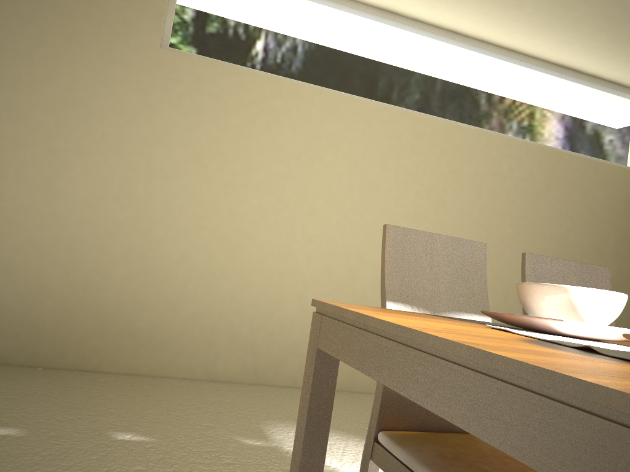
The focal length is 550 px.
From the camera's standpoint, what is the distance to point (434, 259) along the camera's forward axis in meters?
1.59

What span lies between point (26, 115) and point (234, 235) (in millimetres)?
1521

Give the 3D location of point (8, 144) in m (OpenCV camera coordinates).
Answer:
(-1.92, -0.57, 3.41)

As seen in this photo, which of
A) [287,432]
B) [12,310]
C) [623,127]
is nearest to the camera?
[287,432]

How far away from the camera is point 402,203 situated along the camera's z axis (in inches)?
168

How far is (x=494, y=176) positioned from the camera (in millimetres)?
4528

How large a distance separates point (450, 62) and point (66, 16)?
2919mm

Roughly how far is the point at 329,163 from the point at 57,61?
6.38 ft

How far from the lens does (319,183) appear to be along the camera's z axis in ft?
13.3

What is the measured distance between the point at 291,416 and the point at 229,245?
1.27 m

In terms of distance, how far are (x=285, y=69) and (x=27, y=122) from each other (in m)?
1.81

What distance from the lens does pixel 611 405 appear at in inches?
18.4

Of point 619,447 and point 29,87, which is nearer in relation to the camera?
point 619,447

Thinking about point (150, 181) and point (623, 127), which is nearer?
point (150, 181)

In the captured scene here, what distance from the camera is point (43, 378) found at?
321 cm

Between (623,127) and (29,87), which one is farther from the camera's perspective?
(623,127)

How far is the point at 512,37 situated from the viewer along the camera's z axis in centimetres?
448

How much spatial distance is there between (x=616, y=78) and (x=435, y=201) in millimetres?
2209

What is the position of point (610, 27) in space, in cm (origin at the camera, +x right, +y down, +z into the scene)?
(222, -157, 411)

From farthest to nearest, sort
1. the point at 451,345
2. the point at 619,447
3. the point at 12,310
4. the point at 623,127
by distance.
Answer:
1. the point at 623,127
2. the point at 12,310
3. the point at 451,345
4. the point at 619,447

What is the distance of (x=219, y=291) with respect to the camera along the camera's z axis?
3805 millimetres

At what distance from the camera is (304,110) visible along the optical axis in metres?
4.02

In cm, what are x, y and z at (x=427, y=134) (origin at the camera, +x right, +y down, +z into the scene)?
(89, -81, 434)
